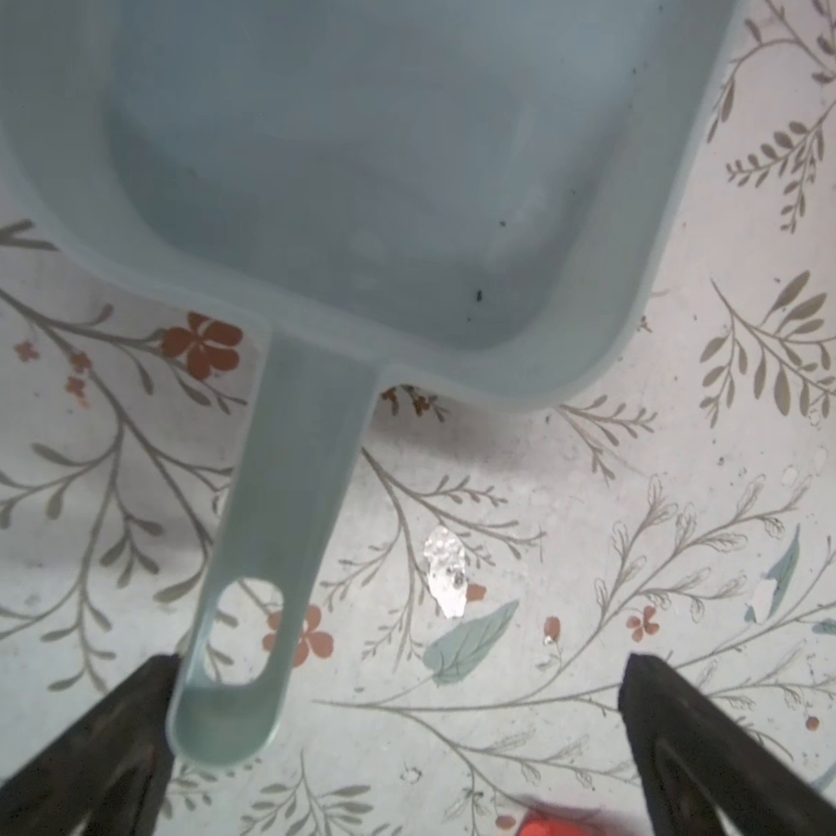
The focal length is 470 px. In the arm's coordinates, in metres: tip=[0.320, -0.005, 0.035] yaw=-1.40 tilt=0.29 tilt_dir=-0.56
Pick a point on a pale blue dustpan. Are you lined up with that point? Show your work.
Pale blue dustpan: pixel (390, 181)
Going straight down, the gripper lands at: (374, 580)
Offset right in the picture ≈ 0.005 m
Offset up in the picture ≈ 0.094 m
Picture right, in the arm's axes = (cos(yaw), sin(yaw)) = (cos(-1.40), sin(-1.40)) = (0.170, -0.985)
Picture up, in the arm's axes = (-sin(yaw), cos(yaw)) = (0.985, 0.170)
Move = offset right * picture right + offset up * picture up = 0.005 * (0.170, -0.985) + 0.094 * (0.985, 0.170) = (0.093, 0.011) m
Target = tip + move = (0.320, -0.005) + (0.093, 0.011) = (0.413, 0.006) m
Distance to move = sqrt(0.093^2 + 0.011^2) = 0.094 m
Lined up (within 0.02 m)? 0.094 >= 0.02, so no
